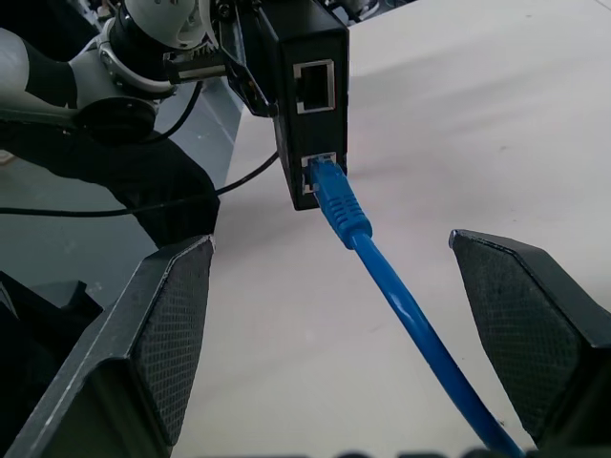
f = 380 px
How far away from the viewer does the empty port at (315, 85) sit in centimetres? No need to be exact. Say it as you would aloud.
Twelve centimetres
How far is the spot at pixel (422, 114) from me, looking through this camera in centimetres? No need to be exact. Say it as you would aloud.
Thirty-two centimetres
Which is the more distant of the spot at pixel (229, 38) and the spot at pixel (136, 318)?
The spot at pixel (229, 38)
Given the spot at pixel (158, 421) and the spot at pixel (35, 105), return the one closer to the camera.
The spot at pixel (158, 421)
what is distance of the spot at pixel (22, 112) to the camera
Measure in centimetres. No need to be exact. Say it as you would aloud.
Twenty-seven centimetres
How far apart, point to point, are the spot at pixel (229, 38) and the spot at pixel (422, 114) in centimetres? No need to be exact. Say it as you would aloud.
Twenty-two centimetres
